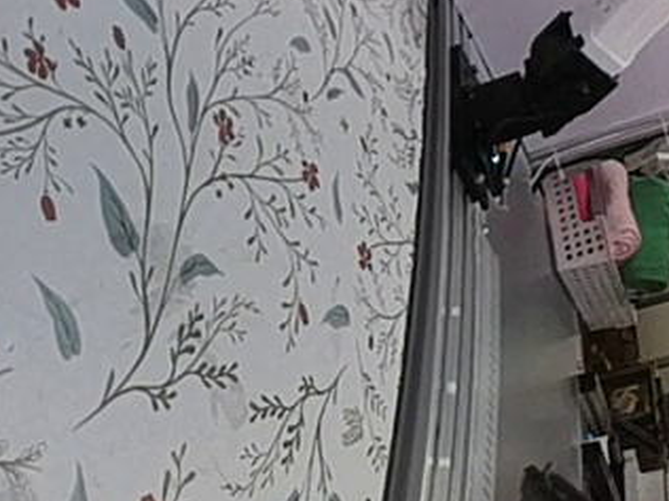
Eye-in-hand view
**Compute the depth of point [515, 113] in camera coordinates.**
Approximately 65.1 centimeters

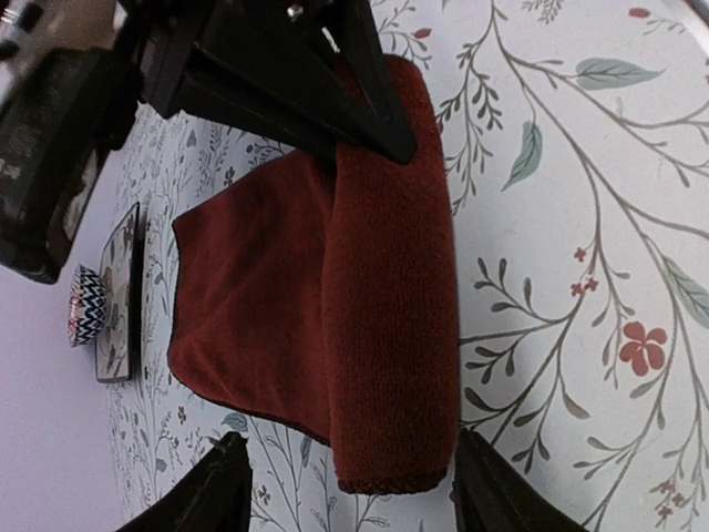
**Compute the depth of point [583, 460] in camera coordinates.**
Approximately 9.2 centimeters

